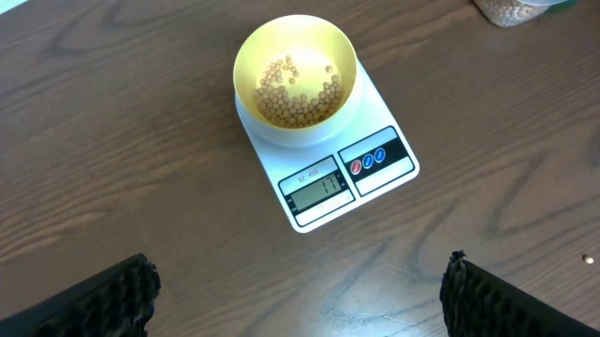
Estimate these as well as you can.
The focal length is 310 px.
- Is the spot at pixel (x=492, y=175) at less than 19 centimetres from the camera?
- No.
- Work out how far the spot at pixel (x=213, y=177) is from the spot at pixel (x=393, y=140). Answer in a sentence.
- The spot at pixel (x=213, y=177) and the spot at pixel (x=393, y=140) are 20.9 centimetres apart.
- Where along the depth axis is the spot at pixel (x=393, y=140), counting from the camera? Answer in a sentence.
- The camera's distance to the spot at pixel (x=393, y=140) comes out to 32.9 centimetres.
- Where along the depth axis is the spot at pixel (x=199, y=154), counting from the camera? Answer in a sentence.
- The camera is separated from the spot at pixel (x=199, y=154) by 36.8 centimetres.
